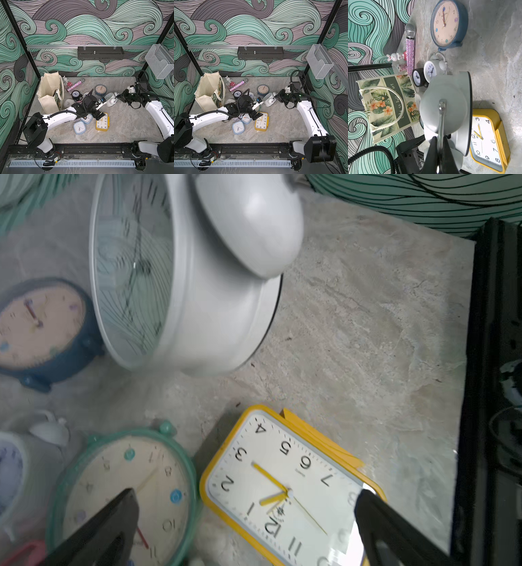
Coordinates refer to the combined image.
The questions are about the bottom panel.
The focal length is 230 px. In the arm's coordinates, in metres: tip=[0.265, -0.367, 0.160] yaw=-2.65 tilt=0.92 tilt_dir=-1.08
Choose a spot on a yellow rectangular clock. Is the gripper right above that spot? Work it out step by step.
Yellow rectangular clock: pixel (287, 486)
Spot straight below the gripper: (246, 489)
Offset right in the image: about 0.036 m
Offset up in the image: about 0.002 m
Image right, in the arm's axes = (cos(yaw), sin(yaw)) = (cos(-2.65), sin(-2.65)) = (-0.882, -0.472)
Image up, in the arm's axes = (-sin(yaw), cos(yaw)) = (0.472, -0.882)
Move = offset right * image right + offset up * image up = 0.036 * (-0.882, -0.472) + 0.002 * (0.472, -0.882) = (-0.031, -0.019) m
Target = tip + move = (0.265, -0.367) + (-0.031, -0.019) = (0.234, -0.386) m
Distance to move = sqrt((-0.031)^2 + (-0.019)^2) = 0.036 m
Lined up (within 0.02 m)? 0.036 >= 0.02, so no
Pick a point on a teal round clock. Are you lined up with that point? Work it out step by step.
Teal round clock: pixel (153, 505)
Spot straight below the gripper: (246, 489)
Offset right in the image: about -0.084 m
Offset up in the image: about -0.012 m
Image right, in the arm's axes = (cos(yaw), sin(yaw)) = (cos(-2.65), sin(-2.65)) = (-0.882, -0.472)
Image up, in the arm's axes = (-sin(yaw), cos(yaw)) = (0.472, -0.882)
Move = offset right * image right + offset up * image up = -0.084 * (-0.882, -0.472) + (-0.012) * (0.472, -0.882) = (0.068, 0.050) m
Target = tip + move = (0.265, -0.367) + (0.068, 0.050) = (0.333, -0.317) m
Distance to move = sqrt(0.068^2 + 0.050^2) = 0.084 m
Lined up (within 0.02 m)? 0.084 >= 0.02, so no
